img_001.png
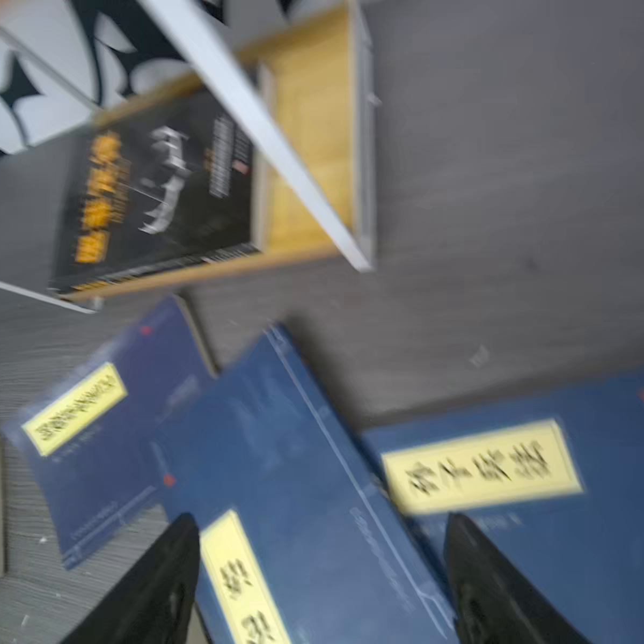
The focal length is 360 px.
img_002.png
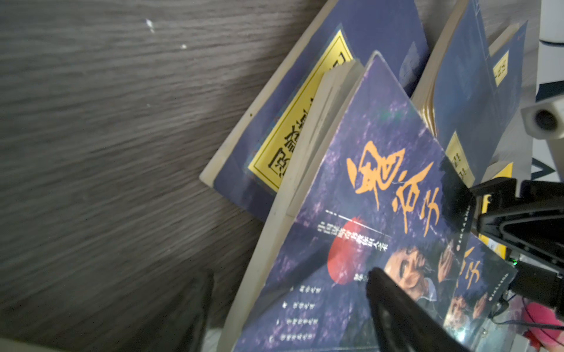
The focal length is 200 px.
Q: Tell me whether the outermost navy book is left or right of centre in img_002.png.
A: right
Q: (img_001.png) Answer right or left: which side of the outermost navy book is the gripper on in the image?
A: left
